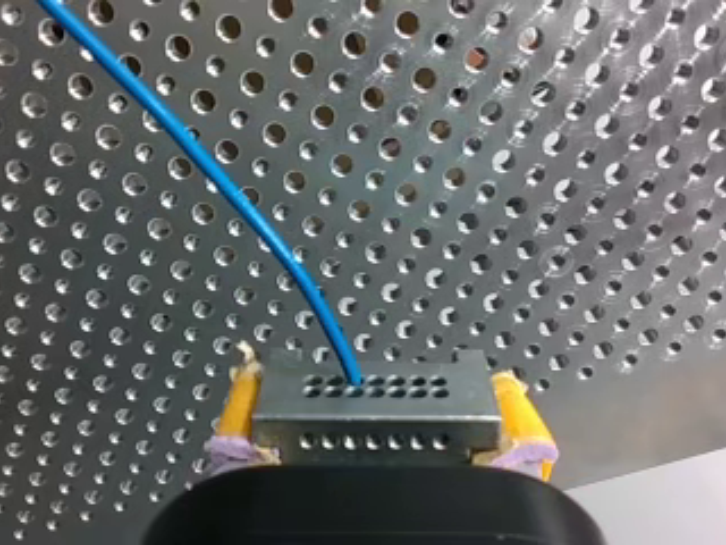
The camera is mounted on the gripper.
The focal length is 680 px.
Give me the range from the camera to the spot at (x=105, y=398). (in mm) Close to 319 millimetres.
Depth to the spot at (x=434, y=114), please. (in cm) Approximately 26.0 centimetres.
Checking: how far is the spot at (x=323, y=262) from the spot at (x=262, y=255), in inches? It comes to 1.0 inches.
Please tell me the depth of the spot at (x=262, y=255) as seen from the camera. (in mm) 287 millimetres or so.
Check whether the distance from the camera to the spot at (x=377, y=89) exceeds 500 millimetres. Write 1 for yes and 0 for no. 0
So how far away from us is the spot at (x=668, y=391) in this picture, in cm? About 31.8 centimetres.
